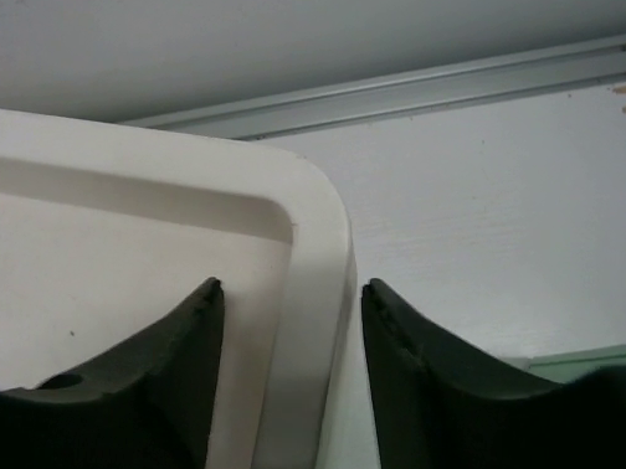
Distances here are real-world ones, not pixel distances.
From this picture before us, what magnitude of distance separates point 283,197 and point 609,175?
14.39 inches

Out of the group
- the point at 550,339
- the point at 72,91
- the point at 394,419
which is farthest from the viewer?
the point at 72,91

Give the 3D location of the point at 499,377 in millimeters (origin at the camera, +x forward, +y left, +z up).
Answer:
(75, -28, -22)

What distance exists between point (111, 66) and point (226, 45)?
0.105 meters

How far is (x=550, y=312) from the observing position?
14.73 inches

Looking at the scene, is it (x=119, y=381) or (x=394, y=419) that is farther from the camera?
(x=394, y=419)

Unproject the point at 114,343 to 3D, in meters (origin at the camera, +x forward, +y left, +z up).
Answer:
(0.155, 0.063, -0.035)

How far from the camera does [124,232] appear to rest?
16.2 centimetres

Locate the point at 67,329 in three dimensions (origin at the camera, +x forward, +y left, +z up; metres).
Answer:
(0.157, 0.080, -0.031)

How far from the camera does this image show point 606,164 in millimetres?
405

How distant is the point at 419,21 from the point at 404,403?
1.317 ft

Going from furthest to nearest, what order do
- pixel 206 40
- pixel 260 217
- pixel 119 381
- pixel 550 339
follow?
pixel 206 40, pixel 550 339, pixel 260 217, pixel 119 381

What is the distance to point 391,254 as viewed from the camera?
0.398 metres

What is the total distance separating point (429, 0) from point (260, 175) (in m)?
0.336

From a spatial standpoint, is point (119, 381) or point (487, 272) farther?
point (487, 272)

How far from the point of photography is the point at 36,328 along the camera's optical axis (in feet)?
0.518

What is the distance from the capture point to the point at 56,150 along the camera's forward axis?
143 millimetres

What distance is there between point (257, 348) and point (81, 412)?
0.333 ft

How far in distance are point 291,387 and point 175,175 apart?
0.067 meters

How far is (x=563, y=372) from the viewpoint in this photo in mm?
352

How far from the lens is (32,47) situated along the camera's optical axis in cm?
38.7

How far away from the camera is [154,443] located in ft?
0.250

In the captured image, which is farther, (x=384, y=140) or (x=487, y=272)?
(x=384, y=140)
